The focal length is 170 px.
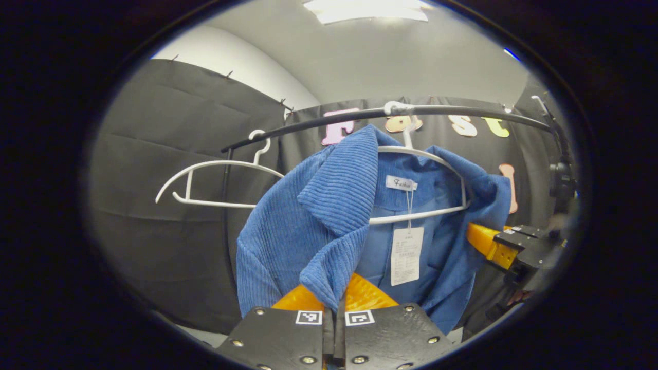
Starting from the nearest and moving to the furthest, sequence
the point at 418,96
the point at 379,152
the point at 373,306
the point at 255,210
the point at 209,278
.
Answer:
1. the point at 373,306
2. the point at 255,210
3. the point at 379,152
4. the point at 209,278
5. the point at 418,96

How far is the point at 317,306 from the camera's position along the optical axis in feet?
0.258

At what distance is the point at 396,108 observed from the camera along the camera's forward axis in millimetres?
213

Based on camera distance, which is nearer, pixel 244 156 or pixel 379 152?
pixel 379 152

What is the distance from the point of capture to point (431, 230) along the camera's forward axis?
0.705ft

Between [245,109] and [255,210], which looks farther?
[245,109]

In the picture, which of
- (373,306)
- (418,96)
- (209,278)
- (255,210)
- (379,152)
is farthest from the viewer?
(418,96)

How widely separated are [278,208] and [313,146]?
1.014 metres

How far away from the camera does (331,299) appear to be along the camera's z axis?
0.274 ft

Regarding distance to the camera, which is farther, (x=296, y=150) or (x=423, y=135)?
(x=296, y=150)

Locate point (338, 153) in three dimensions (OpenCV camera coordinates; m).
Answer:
(0.009, -0.034, 0.146)

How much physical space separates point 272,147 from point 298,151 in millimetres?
214

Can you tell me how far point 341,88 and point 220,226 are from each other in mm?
2682

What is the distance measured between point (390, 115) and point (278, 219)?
22.9 centimetres

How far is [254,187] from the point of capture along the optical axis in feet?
3.258

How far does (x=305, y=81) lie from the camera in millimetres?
2057

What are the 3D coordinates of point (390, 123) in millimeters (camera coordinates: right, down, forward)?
(389, -458, 921)

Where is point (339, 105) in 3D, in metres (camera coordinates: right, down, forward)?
(0.077, -0.719, 1.125)

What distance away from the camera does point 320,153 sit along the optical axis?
0.166 m

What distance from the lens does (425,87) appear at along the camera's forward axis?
1.793 metres

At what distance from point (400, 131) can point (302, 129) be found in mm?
797

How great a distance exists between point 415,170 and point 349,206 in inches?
6.30

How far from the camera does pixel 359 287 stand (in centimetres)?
10.0
